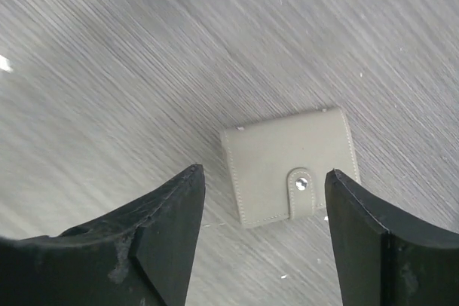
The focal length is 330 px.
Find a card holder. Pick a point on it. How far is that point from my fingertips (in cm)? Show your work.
Where the fingertips would meet: at (264, 176), depth ≈ 14.9 cm
Card holder: at (283, 151), depth ≈ 27.7 cm
Ahead = object depth - fingertip depth = 27.7 - 14.9 = 12.8 cm
Right of the fingertips ≈ 1.4 cm
Down from the fingertips ≈ -0.7 cm
Straight-line distance = sqrt(ahead^2 + right^2 + down^2) = sqrt(12.8^2 + 1.4^2 + (-0.7)^2) = 12.9 cm
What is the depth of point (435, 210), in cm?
31.2
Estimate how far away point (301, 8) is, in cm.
28.5
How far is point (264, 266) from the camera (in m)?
0.270
